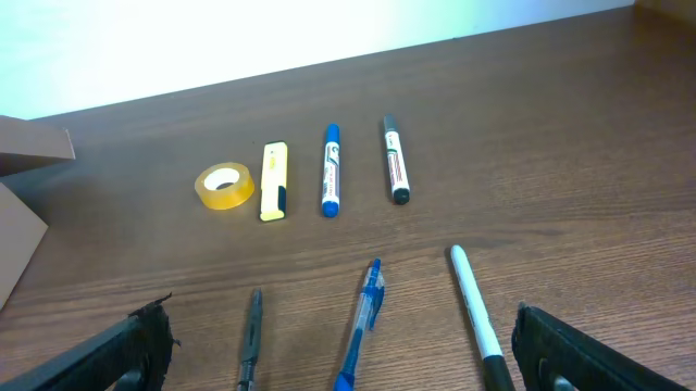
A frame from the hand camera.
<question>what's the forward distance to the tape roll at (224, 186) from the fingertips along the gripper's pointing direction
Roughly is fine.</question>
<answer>26 cm.</answer>
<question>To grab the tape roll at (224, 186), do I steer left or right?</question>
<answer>Left.</answer>
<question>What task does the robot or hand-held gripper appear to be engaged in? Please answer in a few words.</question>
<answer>Picking up or sorting stationery items</answer>
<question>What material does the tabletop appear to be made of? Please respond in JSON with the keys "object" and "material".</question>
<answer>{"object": "tabletop", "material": "wood or wood-look laminate"}</answer>
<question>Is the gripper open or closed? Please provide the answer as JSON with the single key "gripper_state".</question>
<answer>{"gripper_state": "open"}</answer>
